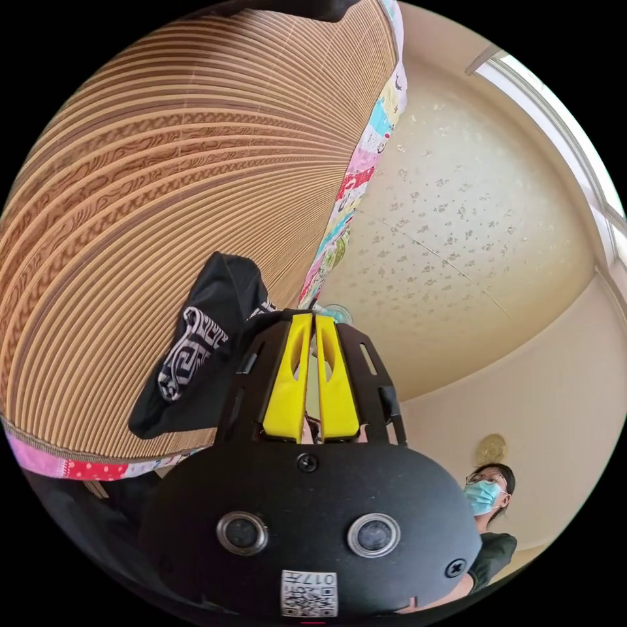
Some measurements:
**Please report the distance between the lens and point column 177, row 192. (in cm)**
9.7 cm

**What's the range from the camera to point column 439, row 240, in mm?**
1123 mm

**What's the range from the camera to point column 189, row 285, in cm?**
16.9 cm

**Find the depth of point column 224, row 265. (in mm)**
191 mm

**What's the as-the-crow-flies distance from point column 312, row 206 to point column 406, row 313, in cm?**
166.4 cm

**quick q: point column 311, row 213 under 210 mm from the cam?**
Nope

